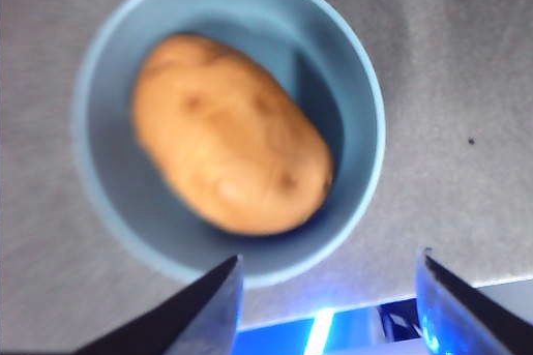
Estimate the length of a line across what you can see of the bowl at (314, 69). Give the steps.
True span ≈ 12.4 cm
Opposite edges: (74, 111), (384, 137)
Span in pixels = sqrt((384 - 74)^2 + (137 - 111)^2) = 311 px
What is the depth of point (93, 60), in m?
0.183
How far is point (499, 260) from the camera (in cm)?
23.4
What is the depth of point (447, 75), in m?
0.224
